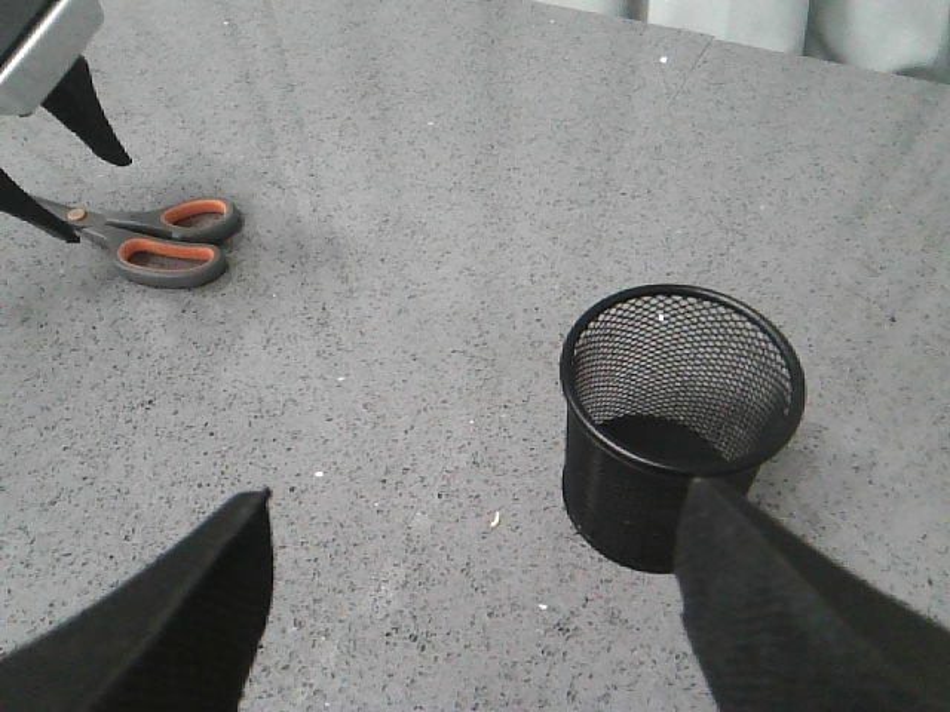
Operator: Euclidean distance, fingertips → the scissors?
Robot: about 40.8cm
